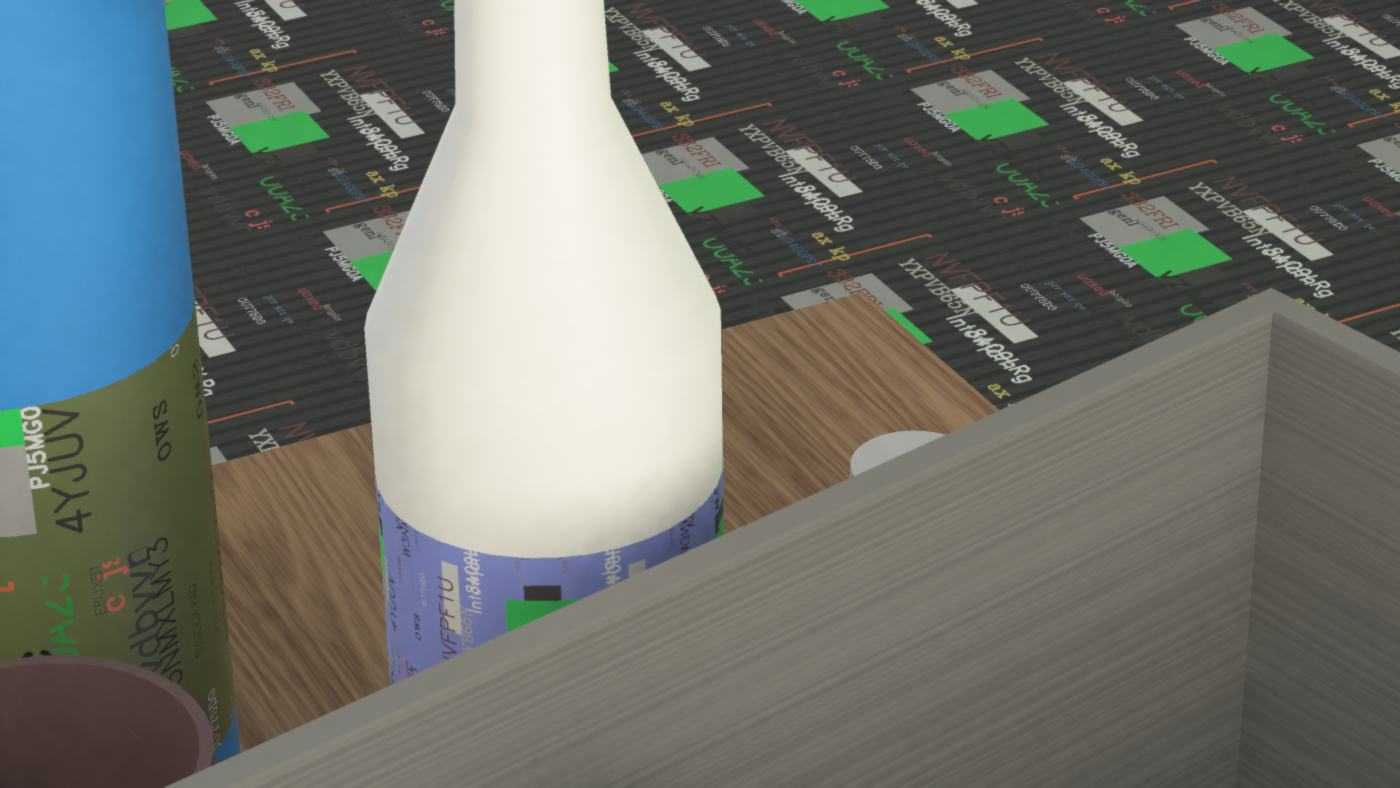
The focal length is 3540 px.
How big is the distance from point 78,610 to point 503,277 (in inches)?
6.32

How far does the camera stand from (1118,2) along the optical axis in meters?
2.84

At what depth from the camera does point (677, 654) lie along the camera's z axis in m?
0.70

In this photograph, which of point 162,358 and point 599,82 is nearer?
point 599,82

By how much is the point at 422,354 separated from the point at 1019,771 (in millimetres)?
171

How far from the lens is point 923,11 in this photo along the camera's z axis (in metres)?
2.83

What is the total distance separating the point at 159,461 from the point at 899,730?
0.19 m

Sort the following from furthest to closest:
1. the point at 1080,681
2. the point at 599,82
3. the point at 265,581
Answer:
the point at 265,581
the point at 1080,681
the point at 599,82

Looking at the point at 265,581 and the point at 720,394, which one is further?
the point at 265,581

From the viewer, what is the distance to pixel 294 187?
2585mm

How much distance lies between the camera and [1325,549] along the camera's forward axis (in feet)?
2.62

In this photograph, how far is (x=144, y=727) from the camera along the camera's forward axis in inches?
30.88

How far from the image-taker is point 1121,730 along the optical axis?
0.81m

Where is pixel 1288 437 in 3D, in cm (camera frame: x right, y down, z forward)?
(13.2, 1.0, 79.5)

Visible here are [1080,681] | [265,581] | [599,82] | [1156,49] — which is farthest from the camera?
[1156,49]

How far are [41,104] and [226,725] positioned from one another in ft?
0.62

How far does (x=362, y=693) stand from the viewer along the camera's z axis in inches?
37.72

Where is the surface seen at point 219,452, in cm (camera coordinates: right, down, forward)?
(-30.8, 3.7, 226.8)

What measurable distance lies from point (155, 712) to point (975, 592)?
18.2 cm

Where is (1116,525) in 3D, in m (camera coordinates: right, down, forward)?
(0.092, 0.029, 0.780)

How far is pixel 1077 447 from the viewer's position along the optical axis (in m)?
0.76

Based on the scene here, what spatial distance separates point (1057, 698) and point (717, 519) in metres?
0.09

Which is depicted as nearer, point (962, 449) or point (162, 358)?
point (962, 449)
